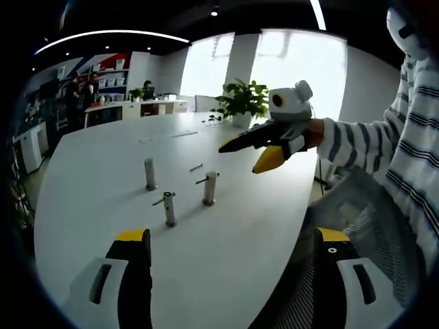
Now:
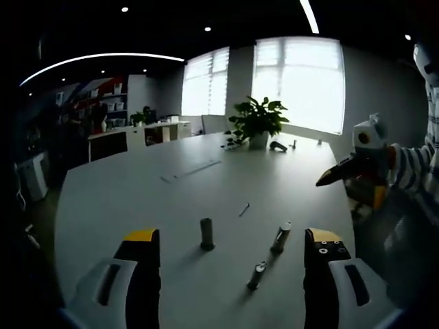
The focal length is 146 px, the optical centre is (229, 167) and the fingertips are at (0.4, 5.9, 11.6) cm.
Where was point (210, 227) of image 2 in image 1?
[150, 170]
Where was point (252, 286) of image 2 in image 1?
[170, 223]
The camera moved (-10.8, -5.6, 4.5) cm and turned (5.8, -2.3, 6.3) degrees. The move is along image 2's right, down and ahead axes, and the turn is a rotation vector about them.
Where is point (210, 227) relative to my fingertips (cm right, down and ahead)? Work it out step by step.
Match in image 1: (150, 170)
Lens distortion: too large to triangulate
Depth: about 21.6 cm
Right of the camera: about -3.1 cm
Down from the camera: about 9.5 cm
From the fingertips = (right, down, depth) - fingertips = (-3.1, 9.5, 21.6) - (0.4, 5.9, 11.6) = (-3.5, 3.6, 10.0) cm
Between the fingers? no
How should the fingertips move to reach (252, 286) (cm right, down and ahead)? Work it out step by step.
Match in image 1: (170, 223)
Lens distortion: too large to triangulate
Depth: about 15.6 cm
Right of the camera: about 3.4 cm
Down from the camera: about 17.1 cm
From the fingertips = (right, down, depth) - fingertips = (3.4, 17.1, 15.6) - (0.4, 5.9, 11.6) = (3.0, 11.2, 4.0) cm
Between the fingers? no
